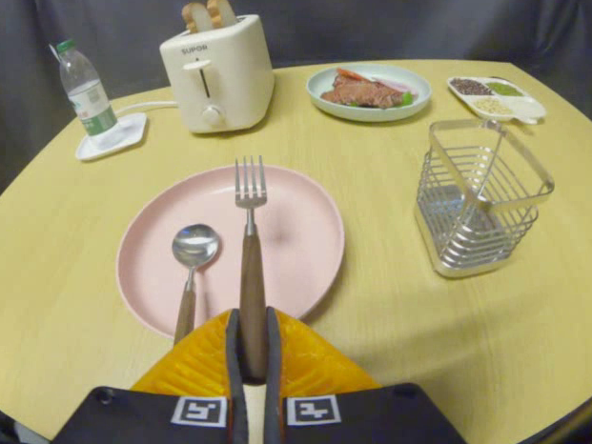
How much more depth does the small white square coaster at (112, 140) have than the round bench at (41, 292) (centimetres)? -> 22 cm
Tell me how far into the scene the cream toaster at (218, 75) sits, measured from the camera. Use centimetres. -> 36 cm
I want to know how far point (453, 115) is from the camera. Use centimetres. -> 43 cm
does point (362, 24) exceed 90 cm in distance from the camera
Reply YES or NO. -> NO
